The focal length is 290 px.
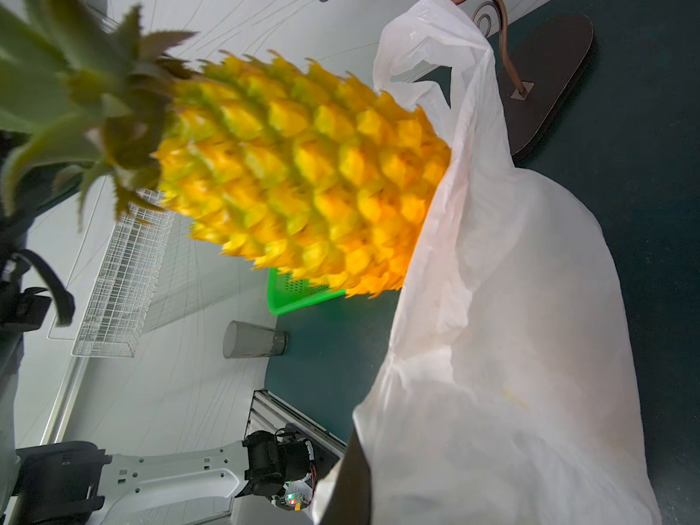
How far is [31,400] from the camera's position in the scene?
0.633 m

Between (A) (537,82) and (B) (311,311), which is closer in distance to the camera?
(A) (537,82)

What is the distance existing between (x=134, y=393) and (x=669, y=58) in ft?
3.562

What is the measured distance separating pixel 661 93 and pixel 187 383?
101.9 cm

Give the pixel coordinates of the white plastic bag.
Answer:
(508, 318)

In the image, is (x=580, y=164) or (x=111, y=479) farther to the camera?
(x=111, y=479)

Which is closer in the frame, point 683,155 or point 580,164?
point 683,155

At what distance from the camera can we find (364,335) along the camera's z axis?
58.5 centimetres

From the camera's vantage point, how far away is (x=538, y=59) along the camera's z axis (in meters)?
0.419

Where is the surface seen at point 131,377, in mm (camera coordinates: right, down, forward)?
(-502, 248, 721)

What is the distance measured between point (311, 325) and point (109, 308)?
1.439ft

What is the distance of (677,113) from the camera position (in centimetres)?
29.6

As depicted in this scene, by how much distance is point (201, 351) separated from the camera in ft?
2.642

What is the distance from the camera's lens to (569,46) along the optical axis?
0.387 metres

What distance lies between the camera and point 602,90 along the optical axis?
35.7cm

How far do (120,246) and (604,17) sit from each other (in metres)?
0.958

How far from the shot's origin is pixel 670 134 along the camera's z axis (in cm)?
29.6

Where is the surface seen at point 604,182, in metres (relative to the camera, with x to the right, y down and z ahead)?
(0.308, -0.090, 0.333)

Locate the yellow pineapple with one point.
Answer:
[303, 172]
